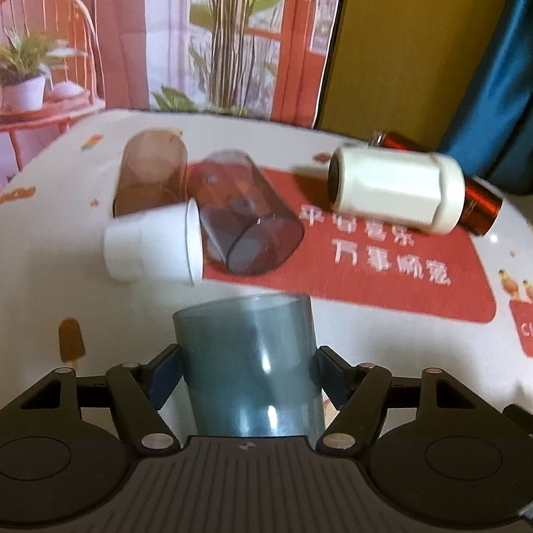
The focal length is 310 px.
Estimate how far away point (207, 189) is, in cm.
23.4
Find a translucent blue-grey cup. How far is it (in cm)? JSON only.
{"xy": [251, 365], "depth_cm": 11.9}
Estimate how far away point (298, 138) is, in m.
0.421
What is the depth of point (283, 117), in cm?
63.4
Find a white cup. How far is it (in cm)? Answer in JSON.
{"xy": [157, 244], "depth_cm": 19.8}
